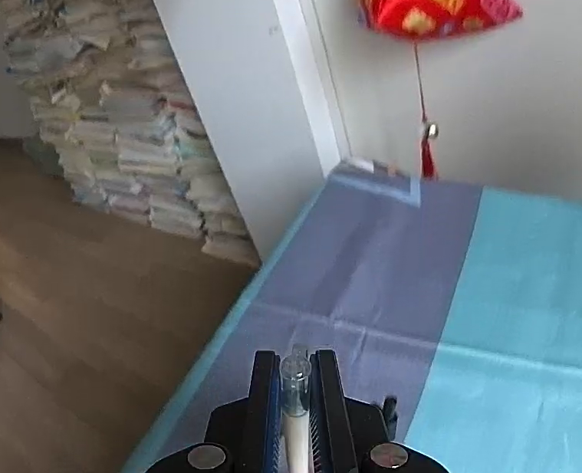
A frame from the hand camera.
Q: What is the distance between the camera and the surface at (126, 219)?
A: 150.8 centimeters
Q: Find the distance between the surface at (126, 219) and the surface at (58, 50).
A: 62.2 centimeters
Q: From this vantage point, how far off is the surface at (389, 21)?
A: 41.5 centimeters
Q: Report the depth value at the surface at (321, 272).
A: 42.3 centimeters
